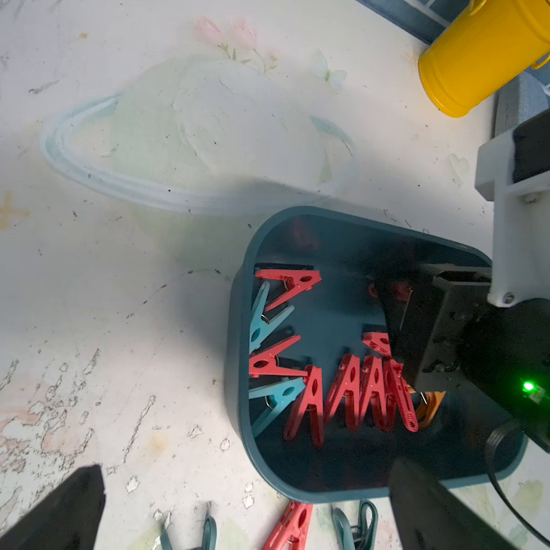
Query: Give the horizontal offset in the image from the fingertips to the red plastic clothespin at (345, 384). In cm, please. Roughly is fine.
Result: The horizontal offset in the image from the tool tip to the red plastic clothespin at (345, 384) is 8 cm right.
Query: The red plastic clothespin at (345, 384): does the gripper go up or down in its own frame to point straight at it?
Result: For pointing at the red plastic clothespin at (345, 384), the required vertical shift in the tool frame is down.
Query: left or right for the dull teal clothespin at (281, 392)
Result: To grasp the dull teal clothespin at (281, 392), the jaws have to slide right.
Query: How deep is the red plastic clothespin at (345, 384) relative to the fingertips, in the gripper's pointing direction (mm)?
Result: Depth-wise, along the approach, the red plastic clothespin at (345, 384) lies in front of the fingers by 124 mm.
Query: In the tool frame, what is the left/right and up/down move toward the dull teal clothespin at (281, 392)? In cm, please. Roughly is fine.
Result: The sideways and vertical offset from the gripper's axis to the dull teal clothespin at (281, 392) is 3 cm right and 8 cm down.
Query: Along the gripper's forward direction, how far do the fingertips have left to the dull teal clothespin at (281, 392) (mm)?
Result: Only counting the approach direction, the dull teal clothespin at (281, 392) is forward of the fingertip plane by 109 mm.
